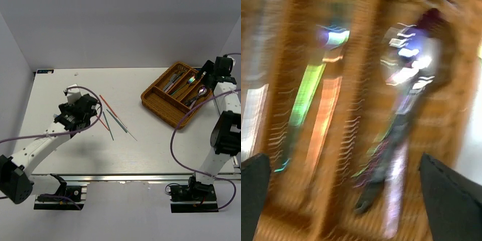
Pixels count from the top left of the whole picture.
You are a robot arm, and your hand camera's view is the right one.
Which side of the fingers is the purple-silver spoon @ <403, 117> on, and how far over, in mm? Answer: 52 mm right
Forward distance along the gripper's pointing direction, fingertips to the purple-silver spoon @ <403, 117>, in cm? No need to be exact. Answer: about 11 cm
